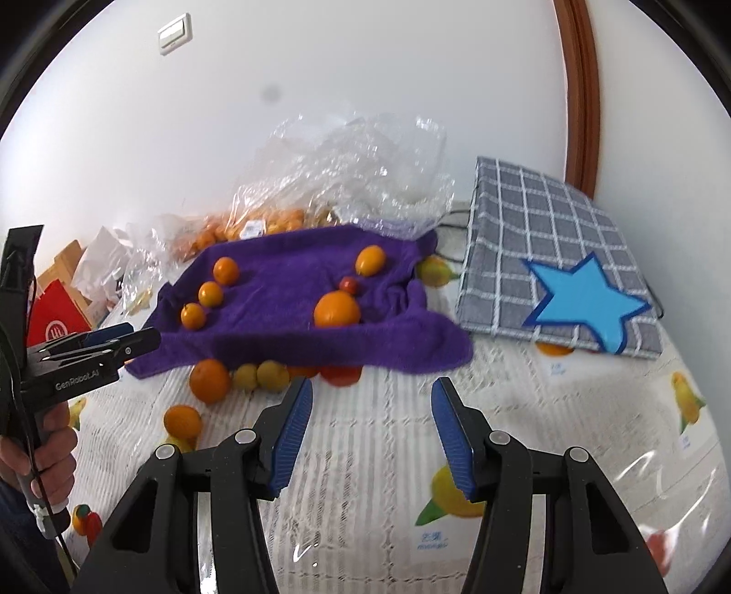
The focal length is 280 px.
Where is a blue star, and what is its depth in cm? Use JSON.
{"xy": [580, 295], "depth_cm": 23.5}
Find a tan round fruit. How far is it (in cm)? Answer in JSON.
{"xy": [272, 376], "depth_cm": 22.0}
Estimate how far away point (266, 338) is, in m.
0.233
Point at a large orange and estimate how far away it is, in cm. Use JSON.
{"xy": [336, 308], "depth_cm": 24.7}
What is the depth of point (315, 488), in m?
0.163
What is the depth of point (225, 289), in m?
0.357
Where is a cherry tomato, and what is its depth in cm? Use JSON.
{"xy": [336, 376], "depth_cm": 23.8}
